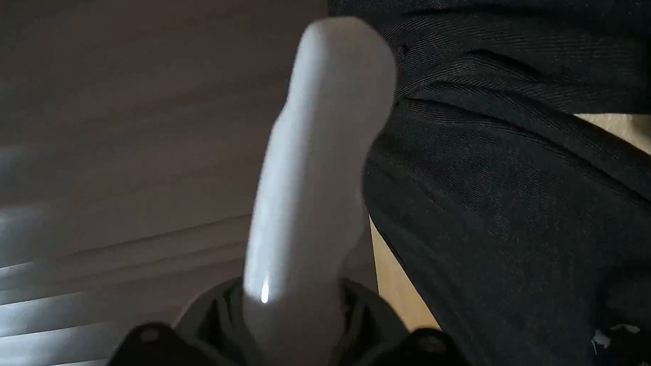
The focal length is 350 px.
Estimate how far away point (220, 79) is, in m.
1.106
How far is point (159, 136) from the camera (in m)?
1.144
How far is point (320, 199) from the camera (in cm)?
8.4
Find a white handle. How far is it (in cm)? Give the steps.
Location: (307, 219)
Edges: (251, 227), (351, 248)
Span in pixels = √((351 − 251)² + (248 − 227)²) = 102 px
Physical span ≈ 2.6 cm
Depth = focal length × physical span / span in pixels = 350 × 2.6 / 102 = 8.9 cm
